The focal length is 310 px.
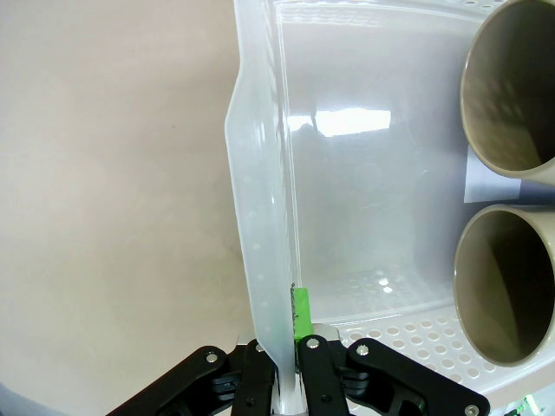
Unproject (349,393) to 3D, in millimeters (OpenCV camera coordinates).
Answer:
(24, 61, 93)

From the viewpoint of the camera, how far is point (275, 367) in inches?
3.65

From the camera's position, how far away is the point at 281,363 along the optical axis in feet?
0.32

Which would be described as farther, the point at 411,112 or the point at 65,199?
the point at 65,199

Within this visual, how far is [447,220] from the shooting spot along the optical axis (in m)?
0.18

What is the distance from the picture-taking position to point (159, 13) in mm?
143

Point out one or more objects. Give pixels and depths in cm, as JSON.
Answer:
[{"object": "thin wall", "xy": [260, 216], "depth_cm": 8.3}]

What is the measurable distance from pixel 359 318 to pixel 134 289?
6.20 inches

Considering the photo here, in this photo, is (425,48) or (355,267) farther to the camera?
(355,267)

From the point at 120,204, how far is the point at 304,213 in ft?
0.38

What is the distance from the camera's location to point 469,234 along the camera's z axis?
0.540 feet

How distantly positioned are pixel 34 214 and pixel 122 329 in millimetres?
113

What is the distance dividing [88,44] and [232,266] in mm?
168

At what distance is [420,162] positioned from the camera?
0.17 meters

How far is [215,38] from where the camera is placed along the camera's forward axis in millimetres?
149

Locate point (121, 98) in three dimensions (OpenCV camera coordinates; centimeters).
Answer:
(-9.1, -6.7, 16.0)

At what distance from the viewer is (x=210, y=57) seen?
0.15 m

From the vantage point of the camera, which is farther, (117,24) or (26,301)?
(26,301)
